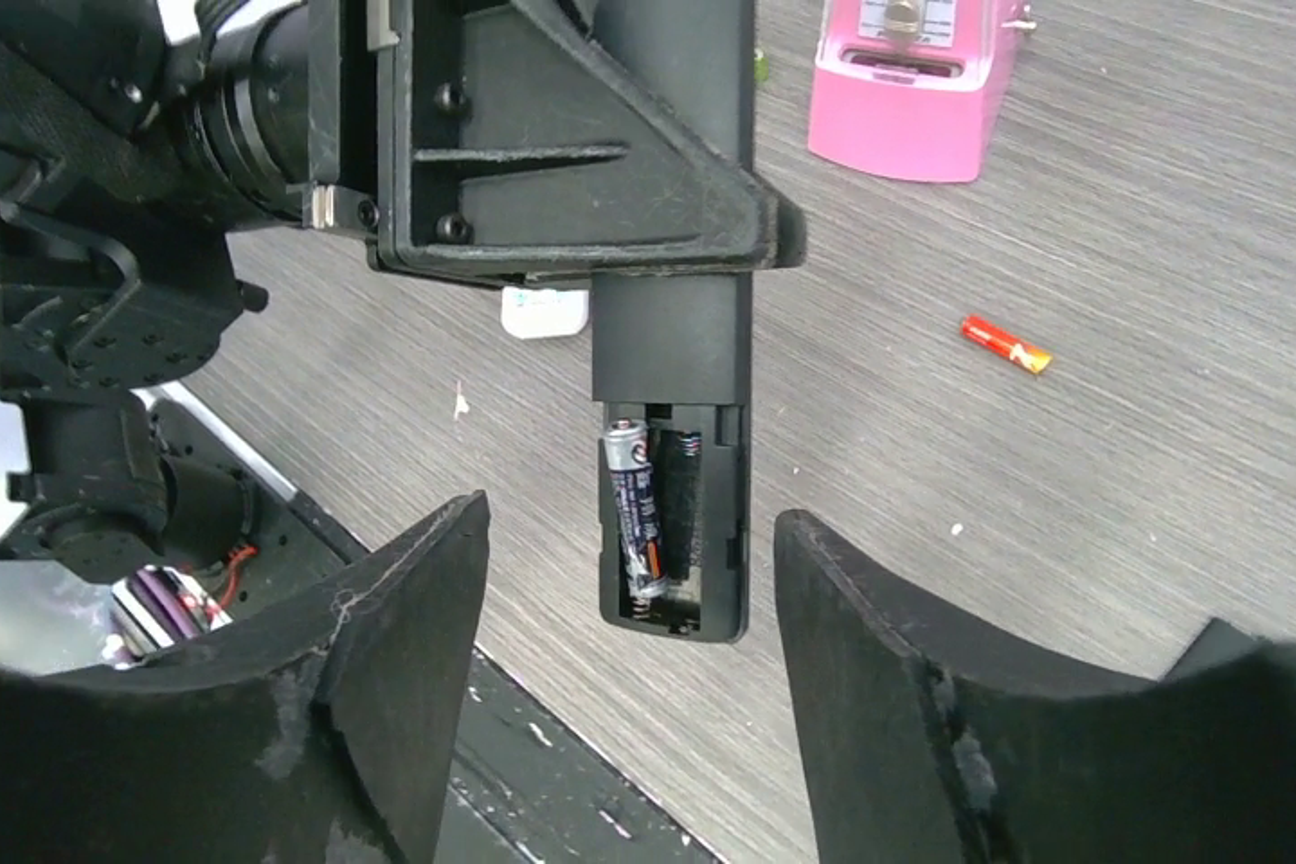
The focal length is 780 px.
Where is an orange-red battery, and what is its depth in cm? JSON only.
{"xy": [980, 332], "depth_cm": 37.7}
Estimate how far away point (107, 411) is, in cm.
36.8
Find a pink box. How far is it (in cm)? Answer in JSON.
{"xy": [906, 99], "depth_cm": 36.6}
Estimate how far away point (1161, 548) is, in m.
0.341
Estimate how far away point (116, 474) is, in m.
0.359
